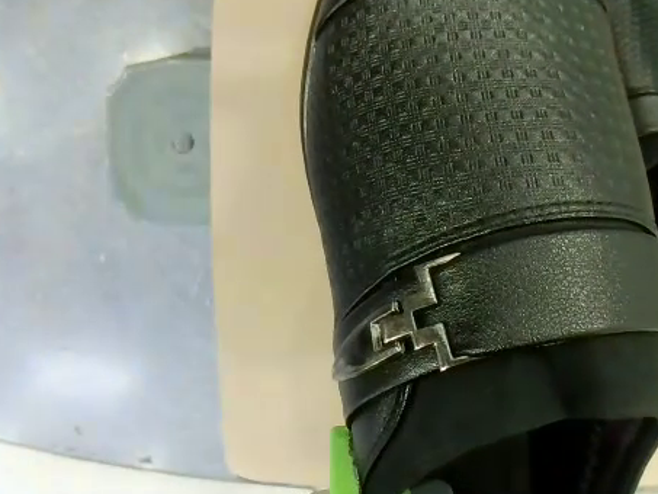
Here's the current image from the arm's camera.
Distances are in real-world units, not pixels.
Euclidean the spot at pixel (140,12)–the spot at pixel (54,467) - 1501 millimeters
the spot at pixel (140,12) depth (from camera) - 1131 millimeters
shallower of the spot at pixel (527,39) and the spot at pixel (54,467) - The spot at pixel (527,39)
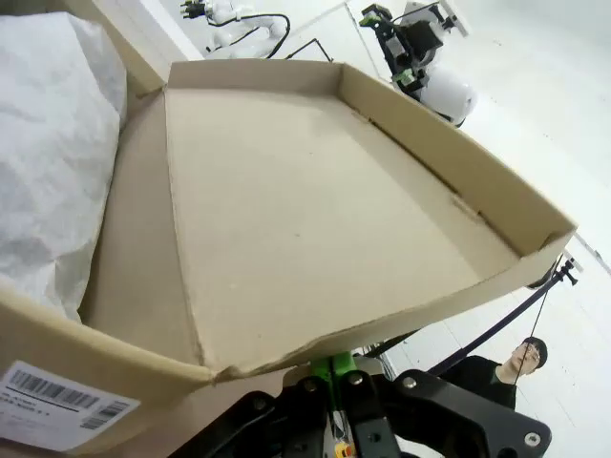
Euclidean the spot at pixel (537,377)–the spot at pixel (547,36) - 3320 millimeters
the spot at pixel (501,88) depth (from camera) - 2830 millimeters
shallower of the spot at pixel (547,36) and the spot at pixel (600,331) - The spot at pixel (600,331)
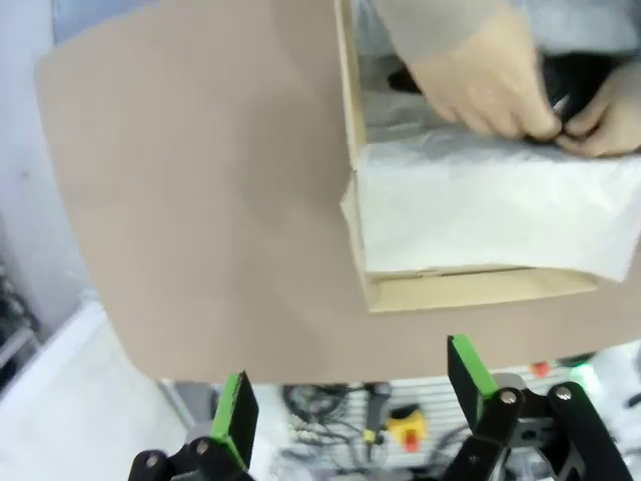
Euclidean the spot at pixel (635,309)–the spot at pixel (220,216) - 690 millimeters
the spot at pixel (121,409) depth (from camera) - 1503 millimeters
shallower of the spot at pixel (114,74) and the spot at pixel (142,261) - The spot at pixel (114,74)
